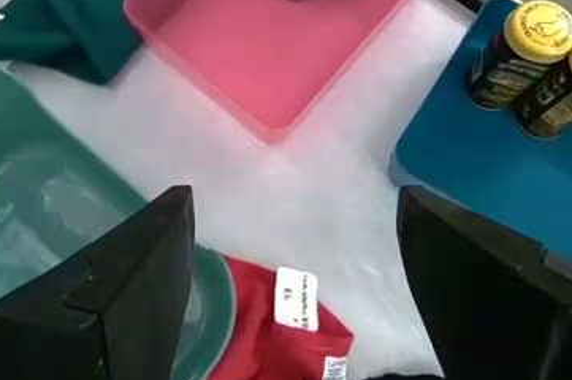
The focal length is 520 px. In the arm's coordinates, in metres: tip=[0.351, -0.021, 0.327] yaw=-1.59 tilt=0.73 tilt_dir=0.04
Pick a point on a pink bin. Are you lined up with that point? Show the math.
Pink bin: pixel (260, 38)
Where the gripper would land if lowered straight down: (290, 289)
Error right in the image ~ -0.026 m
Error up in the image ~ 0.238 m
Image right, in the arm's axes = (cos(yaw), sin(yaw)) = (cos(-1.59), sin(-1.59)) = (-0.019, -1.000)
Image up, in the arm's axes = (-sin(yaw), cos(yaw)) = (1.000, -0.019)
Move = error right * image right + error up * image up = -0.026 * (-0.019, -1.000) + 0.238 * (1.000, -0.019) = (0.238, 0.021) m
Target = tip + move = (0.351, -0.021) + (0.238, 0.021) = (0.589, 0.000) m
Length of the move = sqrt(0.238**2 + 0.021**2) = 0.239 m
Lined up (within 0.02 m)? 0.239 >= 0.02, so no
